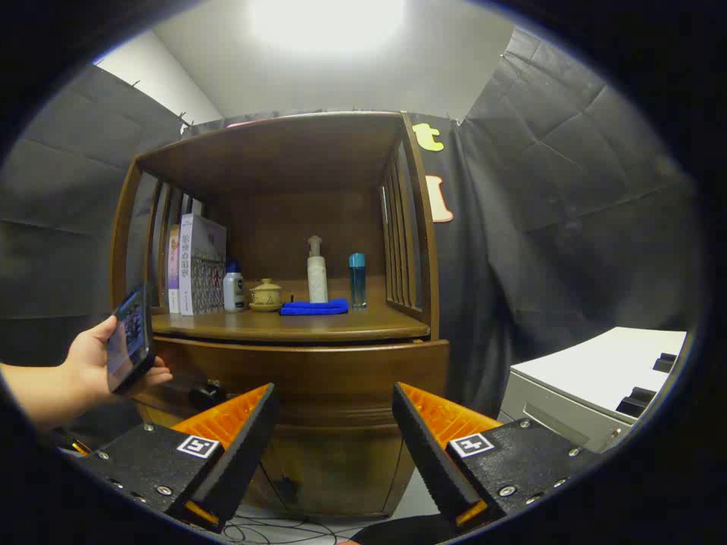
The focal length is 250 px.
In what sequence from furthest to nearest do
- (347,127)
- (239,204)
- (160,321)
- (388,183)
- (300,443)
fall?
(239,204) > (388,183) > (347,127) > (160,321) > (300,443)

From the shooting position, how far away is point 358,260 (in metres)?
0.627

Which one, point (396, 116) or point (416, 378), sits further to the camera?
point (396, 116)

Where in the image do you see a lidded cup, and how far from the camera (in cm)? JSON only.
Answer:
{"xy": [266, 294], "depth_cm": 52.5}

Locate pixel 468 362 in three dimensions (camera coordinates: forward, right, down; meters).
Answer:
(1.051, 0.518, 0.484)

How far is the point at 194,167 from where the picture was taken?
16.79 inches

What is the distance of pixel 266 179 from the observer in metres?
0.583

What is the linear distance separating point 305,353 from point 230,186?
22.67 inches

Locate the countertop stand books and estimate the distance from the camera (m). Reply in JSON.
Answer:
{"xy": [198, 265], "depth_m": 0.462}

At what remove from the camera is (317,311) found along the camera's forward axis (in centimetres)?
48.5

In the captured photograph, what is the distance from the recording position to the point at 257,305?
525 millimetres

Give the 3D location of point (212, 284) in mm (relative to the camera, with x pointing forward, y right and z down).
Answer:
(522, -364, 30)

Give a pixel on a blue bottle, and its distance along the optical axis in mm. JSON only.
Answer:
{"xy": [357, 280], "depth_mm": 619}

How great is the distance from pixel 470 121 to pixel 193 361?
173.9 centimetres

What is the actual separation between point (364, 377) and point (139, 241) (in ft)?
4.037

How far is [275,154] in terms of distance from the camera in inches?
18.16

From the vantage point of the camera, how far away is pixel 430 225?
316 mm

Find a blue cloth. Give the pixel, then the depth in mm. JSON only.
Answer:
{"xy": [314, 306], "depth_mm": 511}

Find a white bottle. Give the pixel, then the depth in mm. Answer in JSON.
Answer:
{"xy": [233, 289], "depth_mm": 520}

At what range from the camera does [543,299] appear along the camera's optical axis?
0.818 m

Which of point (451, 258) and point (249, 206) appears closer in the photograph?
point (249, 206)

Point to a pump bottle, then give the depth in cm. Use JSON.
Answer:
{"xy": [317, 272], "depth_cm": 60.4}

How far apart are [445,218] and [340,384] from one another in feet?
3.576
